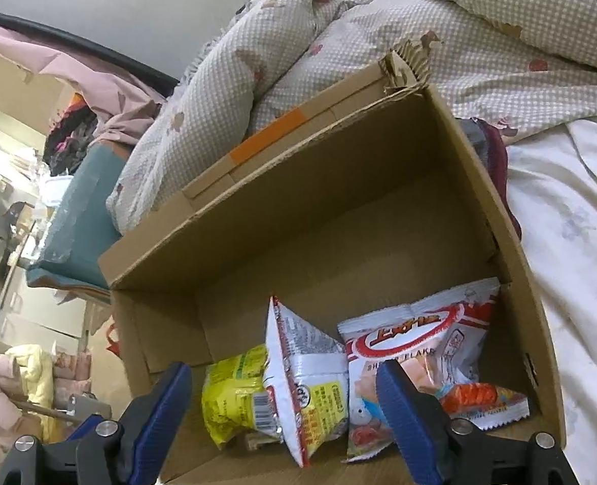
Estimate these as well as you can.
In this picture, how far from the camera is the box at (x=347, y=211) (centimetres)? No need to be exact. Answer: ~25 centimetres
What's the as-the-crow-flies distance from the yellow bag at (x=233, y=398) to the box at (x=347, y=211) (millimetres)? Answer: ~174 millimetres
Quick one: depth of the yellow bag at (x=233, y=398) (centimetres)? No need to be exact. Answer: ~22 centimetres
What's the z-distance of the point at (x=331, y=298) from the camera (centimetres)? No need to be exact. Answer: ~25 centimetres
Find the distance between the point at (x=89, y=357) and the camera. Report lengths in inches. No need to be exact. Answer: ~75 inches
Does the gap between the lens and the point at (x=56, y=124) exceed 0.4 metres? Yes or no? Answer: yes
